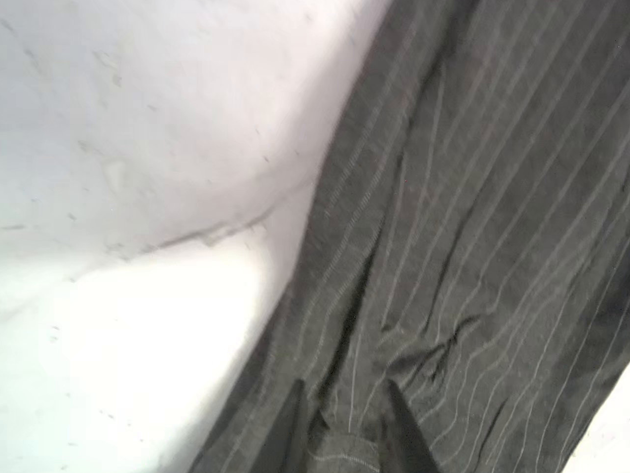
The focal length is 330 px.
The spot at pixel x=109, y=131: less than 0.06 m from camera? Reply YES or NO.
Answer:
NO
Which is the more distant of the spot at pixel x=460, y=442 and the spot at pixel x=113, y=276?
Answer:
That's the spot at pixel x=460, y=442.
From the camera, how far is the spot at pixel x=162, y=64?
Answer:
The depth is 0.123 m.
How far away does the spot at pixel x=286, y=344 sit from the point where this was shot?
Answer:
Looks like 0.150 m.
is the spot at pixel x=191, y=381 further away than 0.07 m from cam
Reply YES or NO.
Answer:
YES
Where along the depth axis is the spot at pixel x=444, y=401, counting from the camera?
Answer:
It's 0.168 m away.
